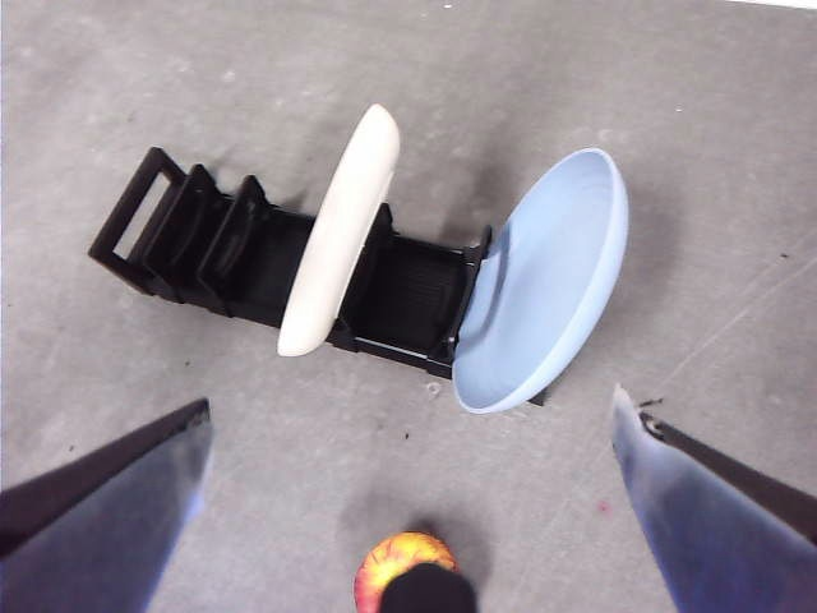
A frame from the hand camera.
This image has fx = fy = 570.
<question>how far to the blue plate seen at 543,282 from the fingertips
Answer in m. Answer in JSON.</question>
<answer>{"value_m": 0.316}</answer>
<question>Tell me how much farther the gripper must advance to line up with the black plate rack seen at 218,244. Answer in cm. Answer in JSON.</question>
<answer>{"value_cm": 37.9}</answer>
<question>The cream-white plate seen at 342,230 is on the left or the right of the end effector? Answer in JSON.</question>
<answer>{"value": "left"}</answer>
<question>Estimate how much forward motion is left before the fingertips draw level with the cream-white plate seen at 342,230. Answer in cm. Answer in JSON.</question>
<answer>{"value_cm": 22.4}</answer>
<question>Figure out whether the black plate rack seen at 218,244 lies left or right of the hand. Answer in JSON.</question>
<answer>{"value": "left"}</answer>
